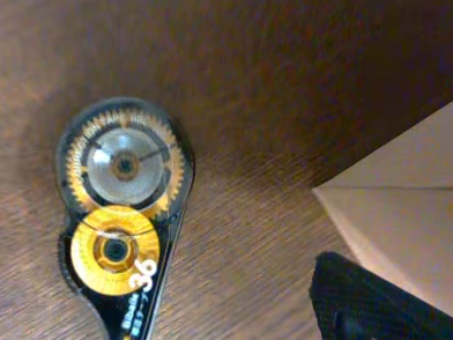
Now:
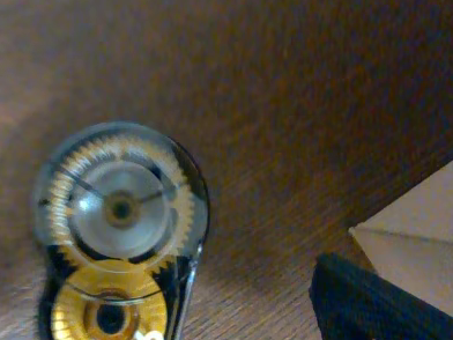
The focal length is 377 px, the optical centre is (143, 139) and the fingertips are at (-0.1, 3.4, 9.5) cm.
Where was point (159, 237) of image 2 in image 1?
[155, 189]
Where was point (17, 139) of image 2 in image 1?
[42, 111]
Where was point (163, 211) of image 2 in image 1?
[158, 167]
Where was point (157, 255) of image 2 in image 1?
[153, 202]
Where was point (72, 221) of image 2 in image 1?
[86, 176]
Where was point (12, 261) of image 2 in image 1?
[37, 208]
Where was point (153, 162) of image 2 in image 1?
[150, 128]
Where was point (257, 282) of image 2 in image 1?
[236, 230]
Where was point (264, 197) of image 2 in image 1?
[242, 160]
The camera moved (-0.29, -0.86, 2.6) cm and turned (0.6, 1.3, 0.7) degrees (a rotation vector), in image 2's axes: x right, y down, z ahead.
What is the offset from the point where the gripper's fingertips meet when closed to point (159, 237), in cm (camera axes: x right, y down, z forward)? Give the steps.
In image 1: (155, 189)
Lens distortion: small
With the camera's turn undone = (155, 189) rotated by (-0.6, -1.3, -0.7) degrees = (147, 193)
Parallax in y = 193 − 237 = -44 px
Pixels from centre = 193 − 139 = 54 px
Depth = (focal length × move down − pixels from centre × move ahead) / parallax = (377 × (-0.86) − 54 × 2.6) / (-44) = (-324.22 − 140.4) / (-44) = -464.62 / (-44) = 10.6 cm
Right of the camera = (x − centre x) × depth / focal length = (159 − 143) × 10.6 / 377 = 0.4 cm
Down from the camera = (y − centre y) × depth / focal length = (237 − 139) × 10.6 / 377 = 2.8 cm
From the fingertips = (right, down, depth) − fingertips = (0.4, 2.8, 10.6) − (-0.1, 3.4, 9.5) = (0.5, -0.6, 1.1) cm
Is that point where the fingertips would close? maybe
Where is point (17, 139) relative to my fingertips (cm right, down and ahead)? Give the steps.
In image 1: (42, 111)
Lens distortion: small
With the camera's turn undone = (42, 111) rotated by (-0.6, -1.3, -0.7) degrees = (33, 116)
Parallax in y = 116 − 139 = -23 px
Pixels from centre = 116 − 139 = -23 px
Depth = (focal length × move down − pixels from centre × move ahead) / parallax = (377 × (-0.86) − (-23) × 2.6) / (-23) = (-324.22 − (-59.8)) / (-23) = -264.42 / (-23) = 11.5 cm
Right of the camera = (x − centre x) × depth / focal length = (17 − 143) × 11.5 / 377 = -3.8 cm
Down from the camera = (y − centre y) × depth / focal length = (139 − 139) × 11.5 / 377 = 0.0 cm
From the fingertips = (right, down, depth) − fingertips = (-3.8, 0.0, 11.5) − (-0.1, 3.4, 9.5) = (-3.7, -3.4, 2.0) cm
Is that point where the fingertips would close? no
